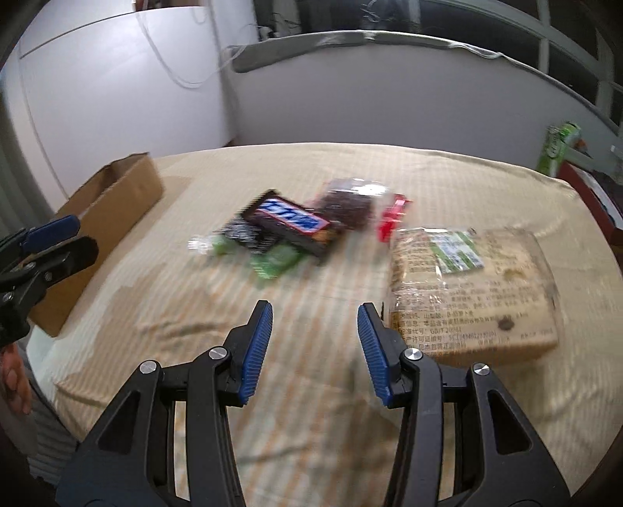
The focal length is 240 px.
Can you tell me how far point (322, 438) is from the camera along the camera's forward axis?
9.1 centimetres

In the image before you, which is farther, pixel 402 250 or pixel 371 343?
pixel 402 250

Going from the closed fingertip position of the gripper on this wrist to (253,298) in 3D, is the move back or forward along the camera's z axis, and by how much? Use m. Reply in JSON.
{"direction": "forward", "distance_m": 0.026}

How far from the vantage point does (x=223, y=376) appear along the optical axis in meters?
0.068

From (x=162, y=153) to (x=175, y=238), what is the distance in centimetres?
41.9

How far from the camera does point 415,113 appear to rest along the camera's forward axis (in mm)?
576

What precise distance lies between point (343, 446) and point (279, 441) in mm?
32

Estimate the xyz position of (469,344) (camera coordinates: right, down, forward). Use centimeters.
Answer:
(6.9, 4.3, 8.3)

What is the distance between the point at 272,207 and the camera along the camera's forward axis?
18.2cm

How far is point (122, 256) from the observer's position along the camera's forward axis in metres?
0.201

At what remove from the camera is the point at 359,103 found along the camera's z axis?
0.602 m

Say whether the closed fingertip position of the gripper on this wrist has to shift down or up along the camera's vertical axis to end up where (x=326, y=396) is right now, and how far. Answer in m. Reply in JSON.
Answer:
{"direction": "down", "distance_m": 0.041}

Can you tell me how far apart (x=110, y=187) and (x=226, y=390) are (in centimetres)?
25.8

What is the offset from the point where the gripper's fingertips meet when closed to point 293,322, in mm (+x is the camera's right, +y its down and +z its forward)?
(-12, 9, 11)

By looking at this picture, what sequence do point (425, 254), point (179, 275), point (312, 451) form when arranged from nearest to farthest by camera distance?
point (312, 451) < point (425, 254) < point (179, 275)

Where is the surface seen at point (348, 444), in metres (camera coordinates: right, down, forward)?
(0.017, 0.096, 0.087)

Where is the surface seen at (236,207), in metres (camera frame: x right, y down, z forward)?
(-0.075, -0.040, 0.230)

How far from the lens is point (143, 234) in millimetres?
222

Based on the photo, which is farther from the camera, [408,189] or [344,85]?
[344,85]

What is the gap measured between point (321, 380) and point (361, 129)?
0.713m

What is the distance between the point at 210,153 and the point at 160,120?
0.906ft

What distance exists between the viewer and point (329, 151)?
28.6cm

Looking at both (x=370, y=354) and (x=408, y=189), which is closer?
(x=370, y=354)

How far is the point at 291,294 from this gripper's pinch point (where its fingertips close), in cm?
3.0

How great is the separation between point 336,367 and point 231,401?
7.0 cm

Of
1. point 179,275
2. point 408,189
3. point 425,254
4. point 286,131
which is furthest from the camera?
point 286,131

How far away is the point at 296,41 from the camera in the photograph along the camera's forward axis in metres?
0.492
